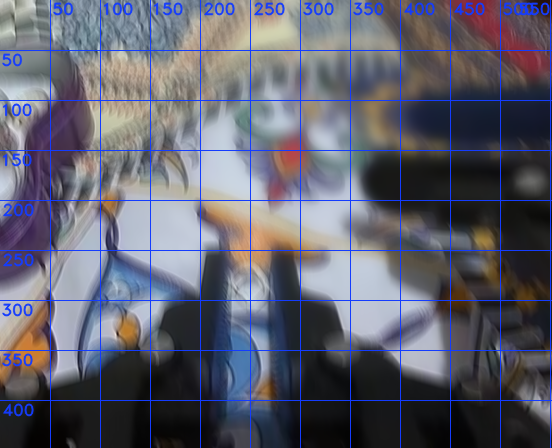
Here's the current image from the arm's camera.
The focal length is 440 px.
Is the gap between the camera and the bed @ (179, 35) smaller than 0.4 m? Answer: yep
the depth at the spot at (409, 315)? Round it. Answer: about 0.12 m
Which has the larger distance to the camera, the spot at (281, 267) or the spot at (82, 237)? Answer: the spot at (82, 237)
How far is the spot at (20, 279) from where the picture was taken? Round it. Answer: about 0.15 m
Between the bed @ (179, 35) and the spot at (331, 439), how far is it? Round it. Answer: about 0.20 m
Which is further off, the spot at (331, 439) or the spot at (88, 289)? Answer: the spot at (88, 289)
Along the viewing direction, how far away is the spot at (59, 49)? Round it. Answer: about 0.16 m
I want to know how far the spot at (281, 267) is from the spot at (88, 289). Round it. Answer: about 0.06 m
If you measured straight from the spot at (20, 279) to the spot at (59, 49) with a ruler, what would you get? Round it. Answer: about 0.10 m
